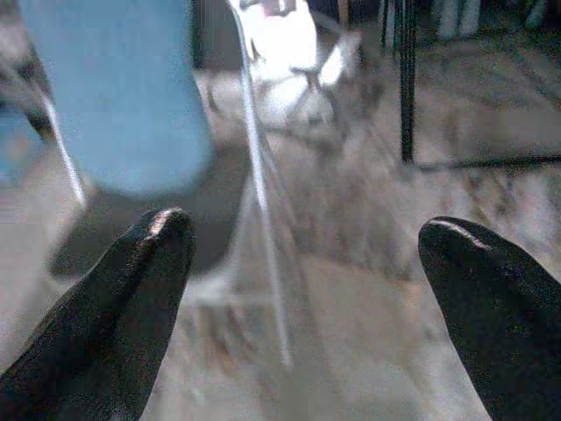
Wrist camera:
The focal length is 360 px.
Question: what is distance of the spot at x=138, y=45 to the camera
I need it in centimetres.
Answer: Roughly 57.3 cm

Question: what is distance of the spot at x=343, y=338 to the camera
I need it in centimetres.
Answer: Roughly 87.8 cm

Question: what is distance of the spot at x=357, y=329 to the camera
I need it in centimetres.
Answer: Roughly 88.5 cm

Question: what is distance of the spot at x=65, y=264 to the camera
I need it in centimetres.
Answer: Roughly 65.6 cm

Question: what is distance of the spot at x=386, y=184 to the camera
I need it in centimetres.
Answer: Roughly 113.3 cm

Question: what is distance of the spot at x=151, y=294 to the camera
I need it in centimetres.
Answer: Roughly 7.4 cm

